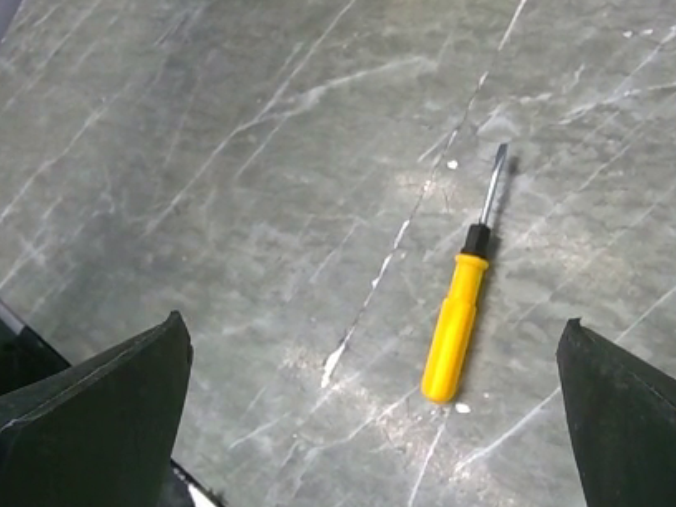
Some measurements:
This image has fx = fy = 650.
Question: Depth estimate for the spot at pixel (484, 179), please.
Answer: 14.8in

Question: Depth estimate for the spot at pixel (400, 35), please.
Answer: 17.0in

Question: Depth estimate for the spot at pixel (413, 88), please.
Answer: 16.4in

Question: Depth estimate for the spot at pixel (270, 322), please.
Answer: 17.0in

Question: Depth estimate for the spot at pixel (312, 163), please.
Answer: 17.5in

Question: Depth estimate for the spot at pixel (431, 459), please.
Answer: 14.0in

